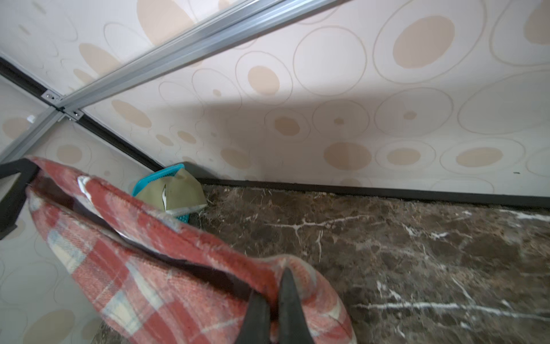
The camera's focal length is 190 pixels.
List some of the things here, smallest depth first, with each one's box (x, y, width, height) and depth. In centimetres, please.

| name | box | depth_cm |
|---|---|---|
| olive green cloth | [136, 169, 71, 48] | 60.9 |
| blue plastic basket | [132, 163, 57, 60] | 72.1 |

